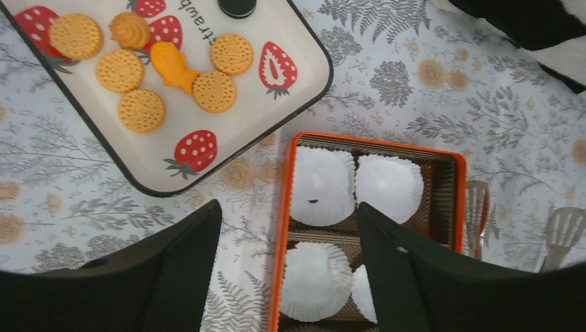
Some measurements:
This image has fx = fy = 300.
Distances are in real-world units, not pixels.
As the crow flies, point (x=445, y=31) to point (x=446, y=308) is 43.9 cm.
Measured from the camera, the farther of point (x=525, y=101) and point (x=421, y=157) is point (x=525, y=101).
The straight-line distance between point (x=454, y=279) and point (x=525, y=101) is 47.9 cm.
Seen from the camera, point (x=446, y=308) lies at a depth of 6.6 cm.
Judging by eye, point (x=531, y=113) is 41.9 cm from the camera.
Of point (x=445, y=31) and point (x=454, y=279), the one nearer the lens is point (x=454, y=279).
